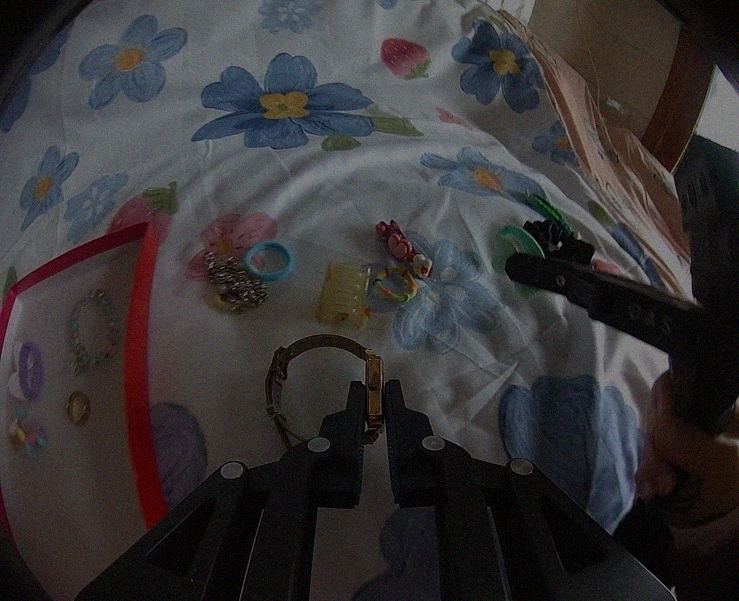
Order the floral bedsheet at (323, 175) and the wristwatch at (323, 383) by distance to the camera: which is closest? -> wristwatch
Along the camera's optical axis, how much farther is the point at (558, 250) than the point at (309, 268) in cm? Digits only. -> 3.6
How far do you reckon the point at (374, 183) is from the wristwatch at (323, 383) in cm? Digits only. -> 19.6
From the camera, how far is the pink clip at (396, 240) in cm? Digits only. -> 20.8
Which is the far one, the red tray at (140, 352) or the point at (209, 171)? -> point at (209, 171)
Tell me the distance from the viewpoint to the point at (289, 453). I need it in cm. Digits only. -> 7.4
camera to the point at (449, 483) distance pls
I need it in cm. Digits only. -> 6.3
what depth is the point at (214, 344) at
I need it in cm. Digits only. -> 15.5
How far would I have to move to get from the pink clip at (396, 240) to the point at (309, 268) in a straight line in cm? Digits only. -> 6.8
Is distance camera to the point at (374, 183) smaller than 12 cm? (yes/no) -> No.
